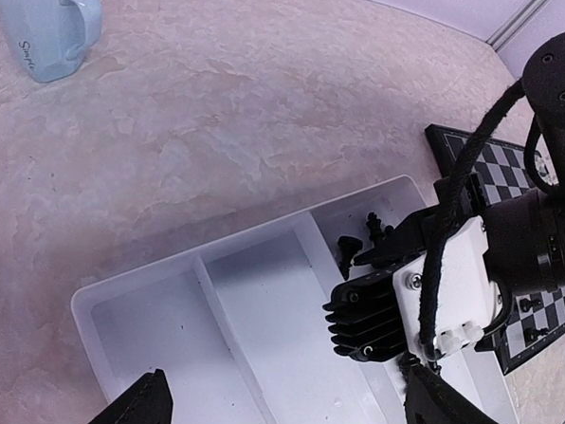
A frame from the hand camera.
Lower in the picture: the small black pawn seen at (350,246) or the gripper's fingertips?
the gripper's fingertips
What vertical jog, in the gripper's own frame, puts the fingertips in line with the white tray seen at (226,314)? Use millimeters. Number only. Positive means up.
-60
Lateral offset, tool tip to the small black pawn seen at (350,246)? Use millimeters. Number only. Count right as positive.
+53
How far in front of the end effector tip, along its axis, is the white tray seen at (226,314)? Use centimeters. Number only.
10.5
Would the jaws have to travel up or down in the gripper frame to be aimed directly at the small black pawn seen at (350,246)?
down
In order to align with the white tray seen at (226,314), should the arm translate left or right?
left
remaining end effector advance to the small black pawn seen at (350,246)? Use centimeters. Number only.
16.5
